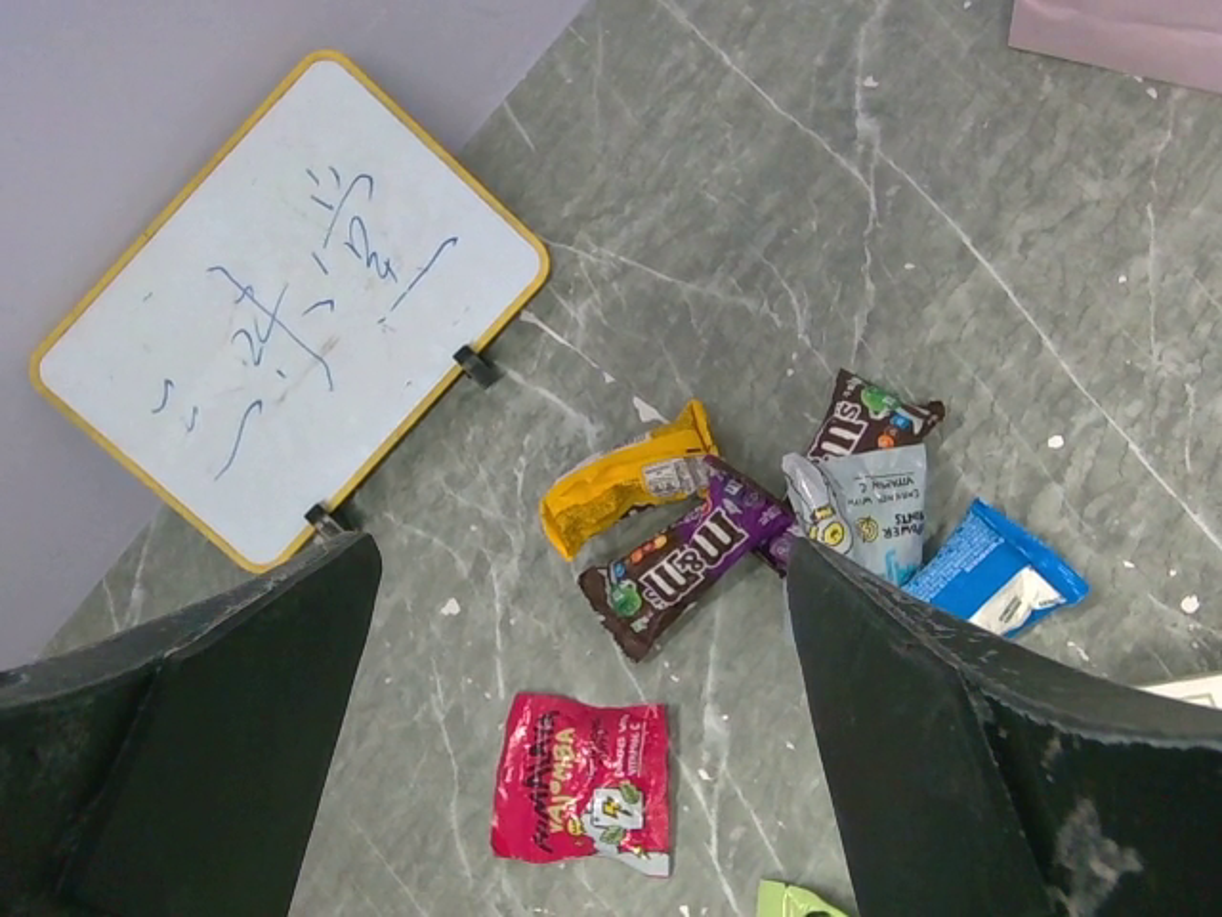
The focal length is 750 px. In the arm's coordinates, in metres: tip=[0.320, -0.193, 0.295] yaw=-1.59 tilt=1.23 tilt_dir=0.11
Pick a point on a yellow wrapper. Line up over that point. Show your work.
Yellow wrapper: pixel (655, 469)
Where the gripper would land: (799, 666)
Error right in the picture ≈ -0.067 m
Error up in the picture ≈ 0.107 m
Picture right, in the arm's axes = (cos(yaw), sin(yaw)) = (cos(-1.59), sin(-1.59)) = (-0.019, -1.000)
Picture up, in the arm's axes = (-sin(yaw), cos(yaw)) = (1.000, -0.019)
Move = error right * picture right + error up * picture up = -0.067 * (-0.019, -1.000) + 0.107 * (1.000, -0.019) = (0.108, 0.065) m
Goal = tip + move = (0.320, -0.193) + (0.108, 0.065) = (0.428, -0.128) m
Distance to move = sqrt(0.108^2 + 0.065^2) = 0.126 m
Lined up before the move (within 0.02 m)? 0.126 >= 0.02, so no
